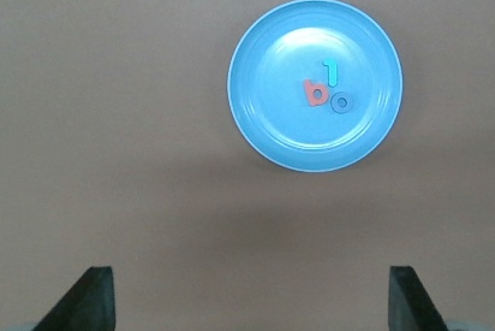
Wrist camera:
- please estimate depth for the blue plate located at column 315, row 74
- 544 mm
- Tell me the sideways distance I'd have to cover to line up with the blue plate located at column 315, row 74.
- Right: 48 mm
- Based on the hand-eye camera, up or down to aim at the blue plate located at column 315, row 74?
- Up
